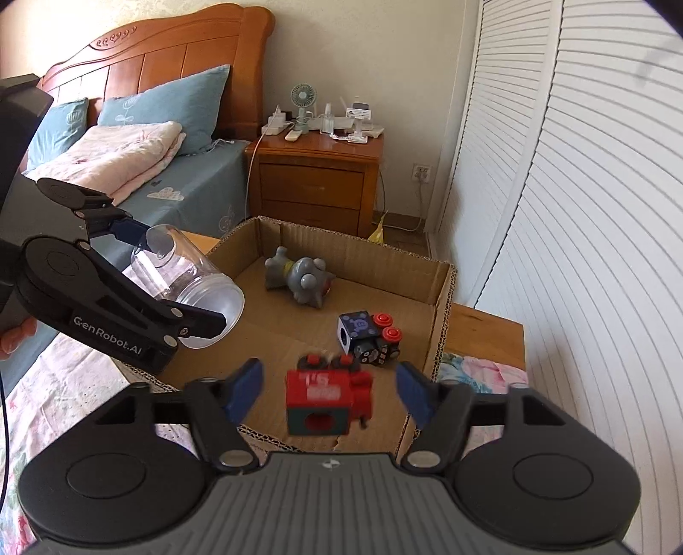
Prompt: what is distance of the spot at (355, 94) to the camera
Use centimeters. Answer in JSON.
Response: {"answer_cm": 116.3}

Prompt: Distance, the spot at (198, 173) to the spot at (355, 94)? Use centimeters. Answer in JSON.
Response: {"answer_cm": 75.0}

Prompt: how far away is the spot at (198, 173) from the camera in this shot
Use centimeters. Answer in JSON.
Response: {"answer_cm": 88.8}

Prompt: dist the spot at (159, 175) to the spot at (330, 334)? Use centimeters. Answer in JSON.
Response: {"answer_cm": 89.8}

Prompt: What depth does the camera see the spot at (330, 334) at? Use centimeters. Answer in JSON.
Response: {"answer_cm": 32.7}

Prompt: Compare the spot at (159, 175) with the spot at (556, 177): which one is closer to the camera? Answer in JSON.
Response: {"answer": "spot at (556, 177)"}

